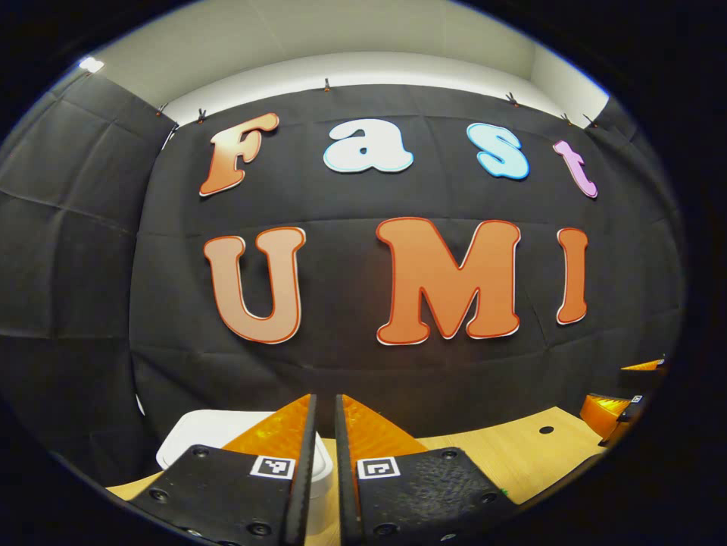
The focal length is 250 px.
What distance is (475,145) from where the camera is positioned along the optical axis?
0.60 m

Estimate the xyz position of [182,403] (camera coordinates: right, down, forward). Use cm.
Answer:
(-56.5, 49.0, 51.2)

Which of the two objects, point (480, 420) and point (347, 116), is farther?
point (347, 116)

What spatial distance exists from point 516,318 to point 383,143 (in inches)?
26.52

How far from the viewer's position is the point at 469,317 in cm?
55.9

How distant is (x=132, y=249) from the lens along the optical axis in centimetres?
56.4

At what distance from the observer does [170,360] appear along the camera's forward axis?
1.733 ft

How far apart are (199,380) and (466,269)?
0.83m

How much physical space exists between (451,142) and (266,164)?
58.6 cm

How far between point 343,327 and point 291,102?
95.0 cm

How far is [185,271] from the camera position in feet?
1.99

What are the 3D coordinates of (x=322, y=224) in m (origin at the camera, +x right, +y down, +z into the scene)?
(-0.103, -0.142, 0.600)

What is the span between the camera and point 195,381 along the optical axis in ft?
1.77

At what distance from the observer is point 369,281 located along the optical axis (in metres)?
0.59

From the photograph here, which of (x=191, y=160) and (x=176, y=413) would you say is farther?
(x=191, y=160)

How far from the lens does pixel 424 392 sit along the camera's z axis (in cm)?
54.9

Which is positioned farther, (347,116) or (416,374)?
(347,116)

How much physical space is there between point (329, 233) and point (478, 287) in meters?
0.40

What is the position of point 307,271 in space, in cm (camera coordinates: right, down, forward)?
(-14.0, -0.5, 59.2)

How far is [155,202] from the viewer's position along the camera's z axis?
2.019 feet

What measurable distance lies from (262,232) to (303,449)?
603 mm
